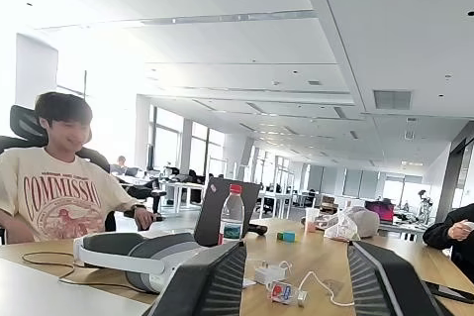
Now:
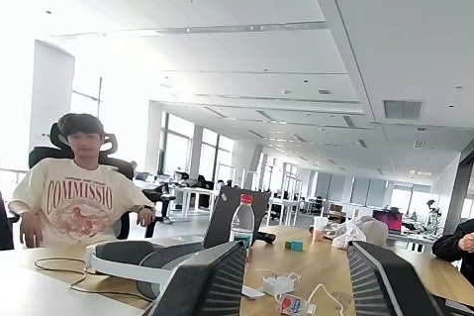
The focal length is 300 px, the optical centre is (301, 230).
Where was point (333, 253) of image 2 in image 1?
[326, 243]
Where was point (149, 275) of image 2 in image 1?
[139, 266]
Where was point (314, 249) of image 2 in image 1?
[306, 239]
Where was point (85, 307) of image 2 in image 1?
[75, 299]
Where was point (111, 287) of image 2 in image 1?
[101, 279]
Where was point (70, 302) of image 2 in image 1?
[59, 294]
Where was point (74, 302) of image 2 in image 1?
[63, 294]
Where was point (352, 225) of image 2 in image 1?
[344, 215]
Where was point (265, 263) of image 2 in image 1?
[257, 253]
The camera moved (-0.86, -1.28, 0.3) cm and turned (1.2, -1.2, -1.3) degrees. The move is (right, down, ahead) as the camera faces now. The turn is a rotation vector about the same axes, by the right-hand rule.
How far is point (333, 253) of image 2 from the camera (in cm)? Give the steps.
In image 1: (326, 243)
Lens distortion: small
Without the rotation = (326, 243) rotated by (-1.2, 1.2, 1.3) degrees = (332, 250)
Shift in y = 250 − 253 = -3 px, too small to triangulate
Depth ≈ 134.5 cm
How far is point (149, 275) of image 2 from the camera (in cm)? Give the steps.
In image 1: (139, 266)
Lens distortion: small
Without the rotation = (139, 266) rotated by (-1.2, 1.2, 1.3) degrees = (146, 268)
Shift in y = 268 − 275 = -7 px, too small to triangulate
Depth ≈ 55.2 cm
